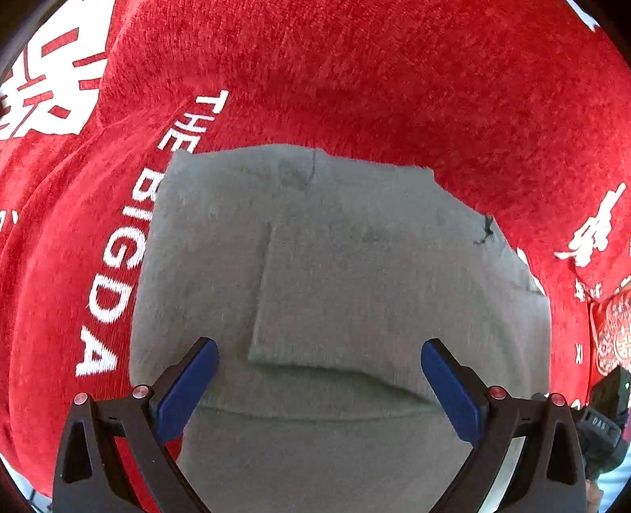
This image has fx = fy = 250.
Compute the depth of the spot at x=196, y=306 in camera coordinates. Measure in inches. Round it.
5 inches
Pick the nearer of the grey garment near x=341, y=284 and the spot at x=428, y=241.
The grey garment near x=341, y=284
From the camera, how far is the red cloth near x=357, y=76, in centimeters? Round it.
15 centimeters
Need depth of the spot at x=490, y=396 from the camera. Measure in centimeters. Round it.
6 centimeters
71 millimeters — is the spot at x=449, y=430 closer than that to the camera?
No
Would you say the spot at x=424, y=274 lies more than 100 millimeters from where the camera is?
Yes
